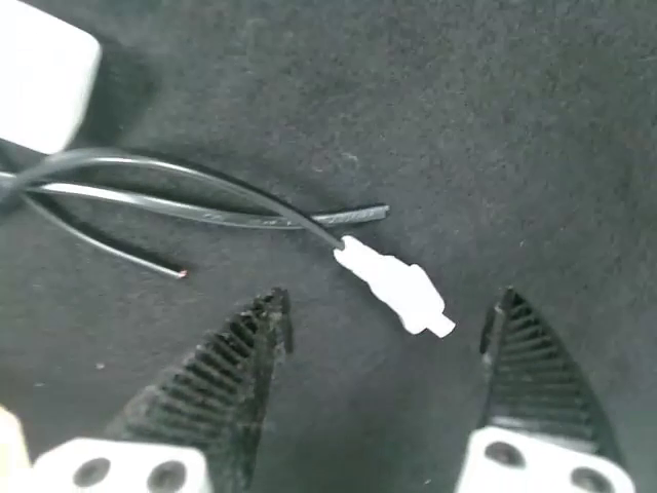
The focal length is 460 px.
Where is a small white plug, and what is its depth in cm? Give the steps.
Location: (400, 285)
Endpoints: (381, 300), (416, 265)
Span in pixels = √((416 − 381)² + (300 − 265)²) = 49 px
Actual span ≈ 1.8 cm
Depth = focal length × actual span / span in pixels = 460 × 1.8 / 49 = 16.9 cm
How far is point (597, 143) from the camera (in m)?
0.158
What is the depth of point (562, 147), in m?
0.157
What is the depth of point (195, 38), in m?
0.131
